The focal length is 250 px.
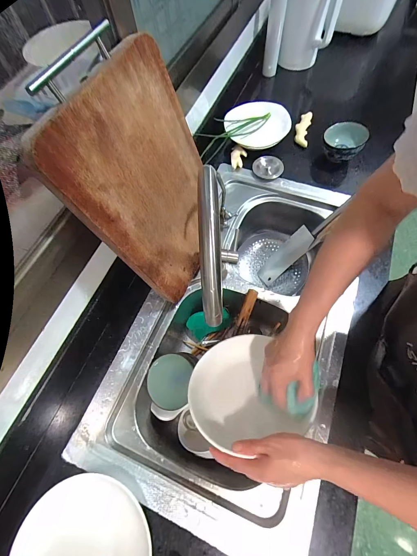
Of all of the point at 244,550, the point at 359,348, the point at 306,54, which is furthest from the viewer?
the point at 306,54

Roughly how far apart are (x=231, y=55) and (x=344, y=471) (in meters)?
0.947

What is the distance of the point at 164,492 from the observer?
1.446 ft

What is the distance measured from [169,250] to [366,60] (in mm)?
1276

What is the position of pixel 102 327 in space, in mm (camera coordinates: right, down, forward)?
(-239, 111, 571)

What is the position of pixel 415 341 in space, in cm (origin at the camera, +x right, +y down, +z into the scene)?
(28.3, 8.7, 34.7)

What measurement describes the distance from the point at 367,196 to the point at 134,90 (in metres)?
0.350

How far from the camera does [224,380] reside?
493 mm

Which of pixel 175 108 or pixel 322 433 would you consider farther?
pixel 322 433

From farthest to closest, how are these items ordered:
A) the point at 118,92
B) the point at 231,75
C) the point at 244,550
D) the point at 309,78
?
the point at 309,78, the point at 231,75, the point at 244,550, the point at 118,92

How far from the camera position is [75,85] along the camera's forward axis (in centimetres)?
52.9

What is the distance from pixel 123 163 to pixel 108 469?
0.518 metres

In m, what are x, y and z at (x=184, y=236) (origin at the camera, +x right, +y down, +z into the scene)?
(-0.050, -0.088, 0.543)

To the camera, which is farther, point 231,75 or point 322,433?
point 231,75

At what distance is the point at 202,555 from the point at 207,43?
1034mm

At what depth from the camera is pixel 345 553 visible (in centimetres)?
39.8

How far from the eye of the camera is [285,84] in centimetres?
95.5

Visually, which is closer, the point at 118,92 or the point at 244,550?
the point at 118,92

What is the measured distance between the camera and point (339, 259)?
37.9cm

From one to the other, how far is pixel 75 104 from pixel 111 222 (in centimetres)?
14.2

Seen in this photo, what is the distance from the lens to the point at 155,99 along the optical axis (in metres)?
0.387

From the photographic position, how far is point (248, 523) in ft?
1.395

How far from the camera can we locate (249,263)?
793mm
